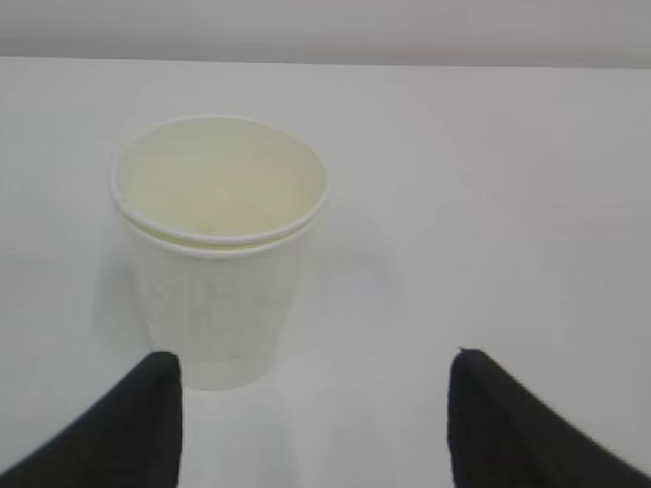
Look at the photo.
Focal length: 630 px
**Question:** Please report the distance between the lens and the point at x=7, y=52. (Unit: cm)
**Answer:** 43.7 cm.

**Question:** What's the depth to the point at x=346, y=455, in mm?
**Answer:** 223 mm.

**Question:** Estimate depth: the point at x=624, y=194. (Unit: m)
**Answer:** 0.376 m.

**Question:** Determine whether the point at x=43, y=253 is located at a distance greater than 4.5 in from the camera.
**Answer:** Yes.

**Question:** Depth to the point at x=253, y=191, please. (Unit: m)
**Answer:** 0.237 m.

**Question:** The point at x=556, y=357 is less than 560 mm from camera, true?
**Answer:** Yes.

